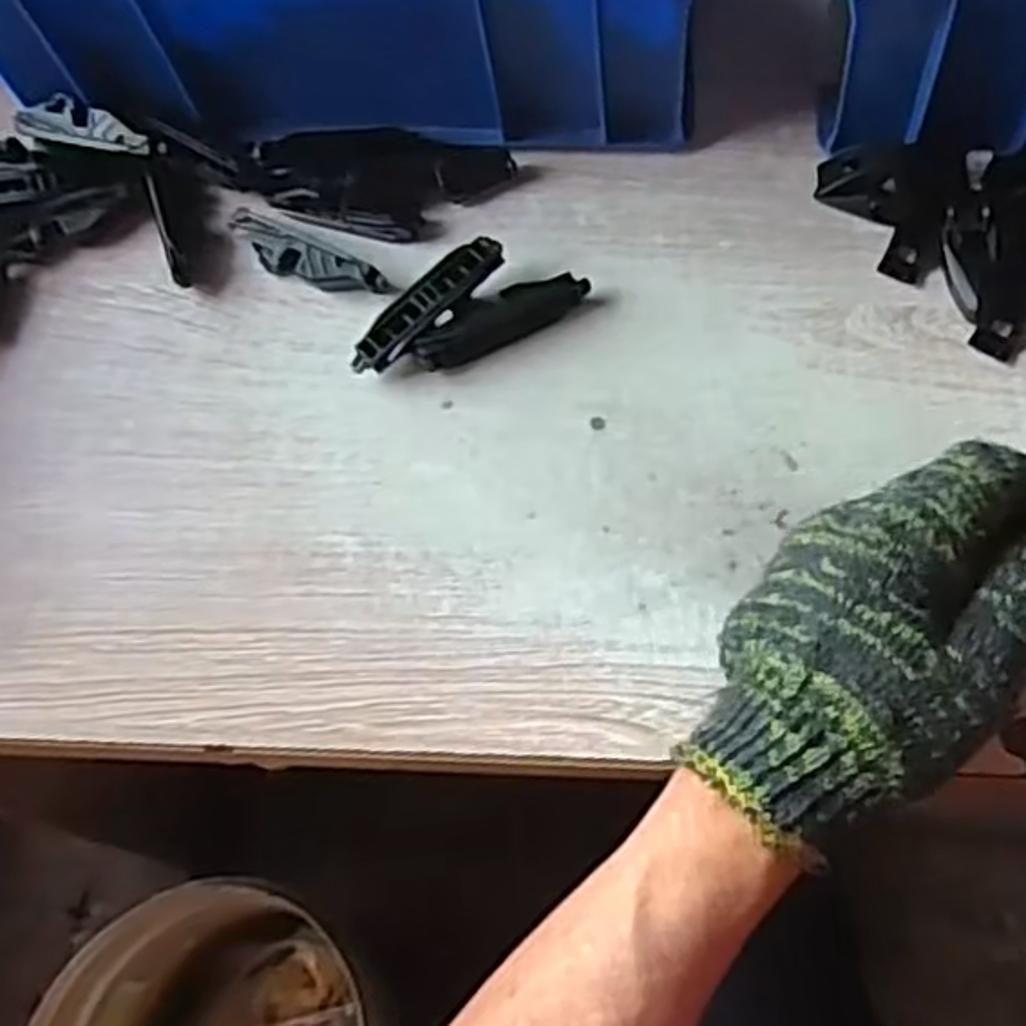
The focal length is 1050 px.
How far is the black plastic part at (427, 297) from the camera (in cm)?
46.0
